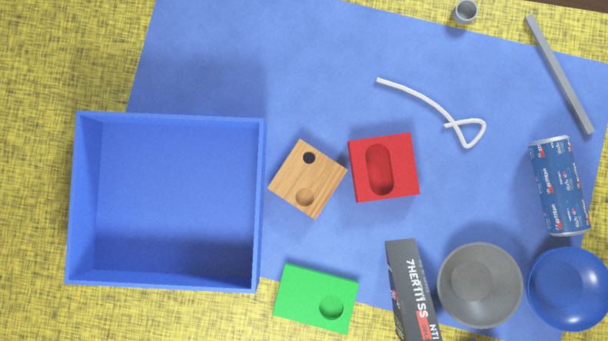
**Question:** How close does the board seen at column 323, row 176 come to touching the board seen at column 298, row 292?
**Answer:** 7cm.

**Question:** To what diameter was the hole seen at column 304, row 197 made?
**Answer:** 3cm.

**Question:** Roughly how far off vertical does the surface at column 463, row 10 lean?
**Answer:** 90 degrees.

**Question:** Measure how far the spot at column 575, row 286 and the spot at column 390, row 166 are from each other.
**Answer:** 31cm.

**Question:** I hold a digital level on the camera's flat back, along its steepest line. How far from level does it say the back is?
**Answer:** 2 degrees.

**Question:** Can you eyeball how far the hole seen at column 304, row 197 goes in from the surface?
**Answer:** 1cm.

